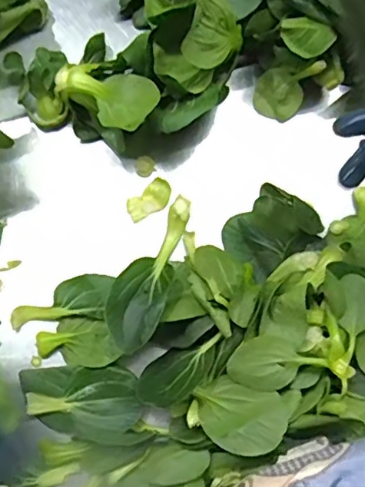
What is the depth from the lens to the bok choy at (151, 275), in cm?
44.4
